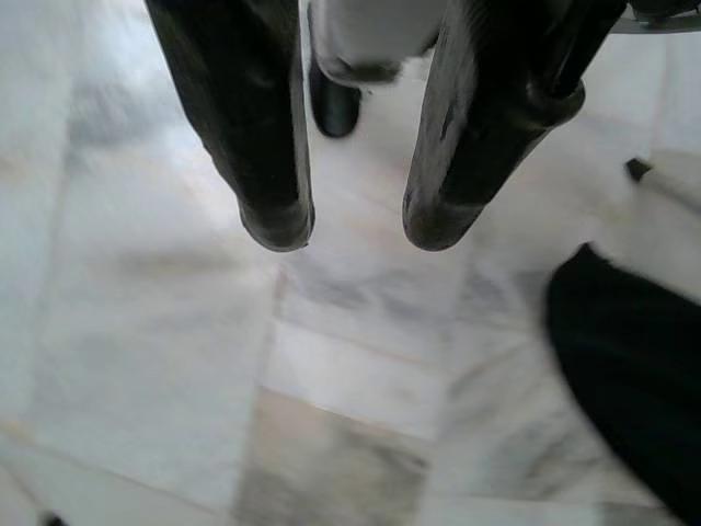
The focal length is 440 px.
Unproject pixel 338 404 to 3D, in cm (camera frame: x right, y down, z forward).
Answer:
(-1.7, 20.5, 65.3)

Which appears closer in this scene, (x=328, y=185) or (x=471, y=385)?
(x=328, y=185)

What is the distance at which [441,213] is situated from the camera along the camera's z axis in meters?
0.082

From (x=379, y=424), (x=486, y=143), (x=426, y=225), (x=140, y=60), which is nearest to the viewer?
(x=486, y=143)

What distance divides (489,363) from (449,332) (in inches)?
3.78

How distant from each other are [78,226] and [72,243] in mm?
24

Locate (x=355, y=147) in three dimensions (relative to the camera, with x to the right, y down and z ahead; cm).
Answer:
(0.7, -16.3, 59.5)

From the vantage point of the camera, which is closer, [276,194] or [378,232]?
[276,194]

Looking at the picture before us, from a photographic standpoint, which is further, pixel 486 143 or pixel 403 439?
pixel 403 439

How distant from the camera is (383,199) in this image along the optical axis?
0.613 meters

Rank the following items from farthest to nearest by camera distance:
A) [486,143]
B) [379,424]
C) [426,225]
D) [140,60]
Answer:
[379,424] > [140,60] > [426,225] > [486,143]

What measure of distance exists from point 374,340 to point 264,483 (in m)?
0.273

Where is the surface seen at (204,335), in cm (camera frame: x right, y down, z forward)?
(-20.3, 9.5, 60.8)

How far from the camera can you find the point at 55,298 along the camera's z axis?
576 millimetres

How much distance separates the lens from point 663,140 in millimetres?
669

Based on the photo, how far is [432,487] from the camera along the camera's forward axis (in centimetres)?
73.0

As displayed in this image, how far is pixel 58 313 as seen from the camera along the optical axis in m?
0.579

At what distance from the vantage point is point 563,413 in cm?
79.4

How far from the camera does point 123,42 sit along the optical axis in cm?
54.2

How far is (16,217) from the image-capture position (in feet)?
1.822

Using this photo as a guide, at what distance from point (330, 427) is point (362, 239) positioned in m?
0.287

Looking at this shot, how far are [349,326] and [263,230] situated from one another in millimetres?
558

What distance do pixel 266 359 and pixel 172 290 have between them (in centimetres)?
16.1
